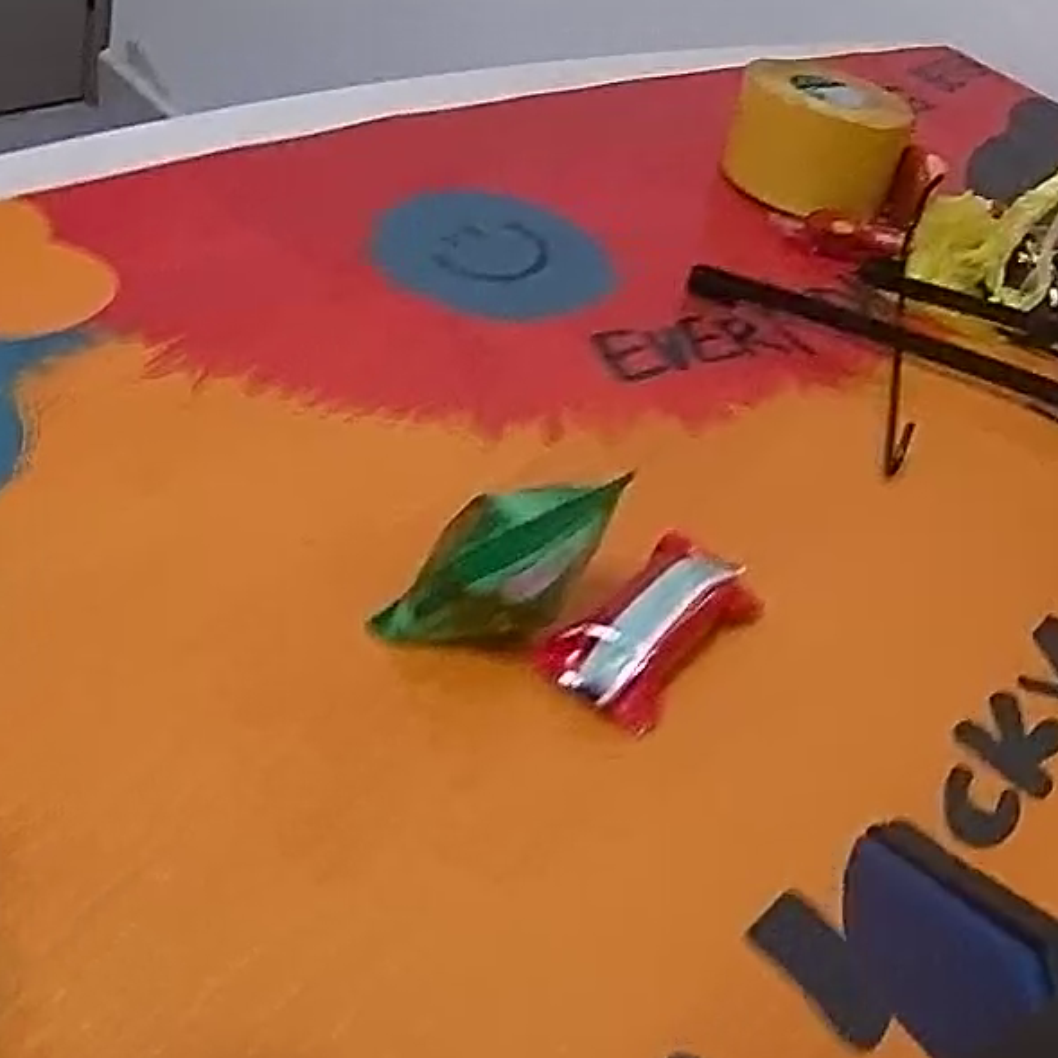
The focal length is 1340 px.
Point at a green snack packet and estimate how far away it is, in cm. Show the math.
Location: (494, 577)
Edges: (455, 518), (558, 602)
Apparent size = √((558 − 455)² + (602 − 518)²) = 133 px
Actual size ≈ 3.2 cm
Depth = focal length × actual size / apparent size = 1340 × 3.2 / 133 = 32.2 cm
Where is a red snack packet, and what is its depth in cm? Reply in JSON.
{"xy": [633, 643], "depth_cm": 33.2}
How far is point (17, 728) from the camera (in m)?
0.301
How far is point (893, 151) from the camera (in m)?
0.551
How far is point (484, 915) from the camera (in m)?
0.286
